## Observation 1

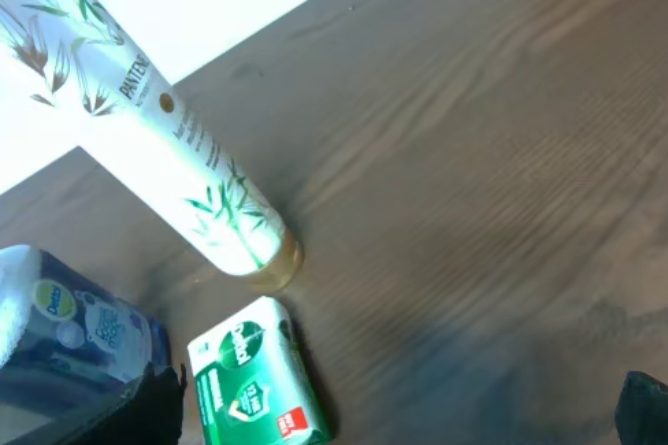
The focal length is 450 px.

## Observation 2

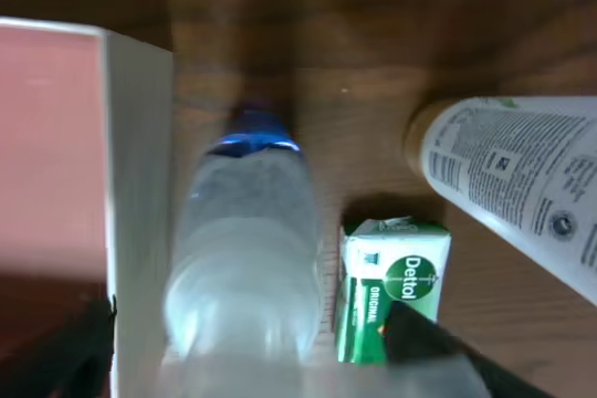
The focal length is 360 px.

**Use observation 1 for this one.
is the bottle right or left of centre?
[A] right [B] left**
B

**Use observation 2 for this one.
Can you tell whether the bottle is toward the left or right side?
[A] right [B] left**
A

